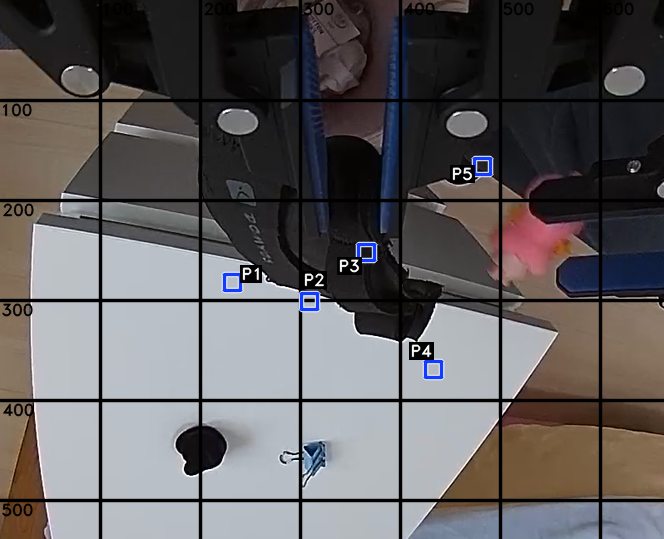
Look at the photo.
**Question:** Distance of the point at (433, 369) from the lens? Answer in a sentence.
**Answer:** Along the camera's viewing axis, the point at (433, 369) is 34.0cm out.

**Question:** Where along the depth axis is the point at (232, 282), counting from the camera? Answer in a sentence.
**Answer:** The distance from the camera to the point at (232, 282) is 27.5cm.

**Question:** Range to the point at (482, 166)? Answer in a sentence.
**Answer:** From the viewpoint of this photo, the point at (482, 166) is 58.2cm away.

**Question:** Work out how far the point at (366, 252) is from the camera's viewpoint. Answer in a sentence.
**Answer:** Along the camera's viewing axis, the point at (366, 252) is 13.6cm out.

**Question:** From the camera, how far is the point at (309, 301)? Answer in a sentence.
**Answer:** The point at (309, 301) sits 29.2cm from the camera.

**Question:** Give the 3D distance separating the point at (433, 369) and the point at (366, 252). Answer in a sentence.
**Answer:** The point at (366, 252) lies at a distance from the point at (433, 369) of about 22.4cm.

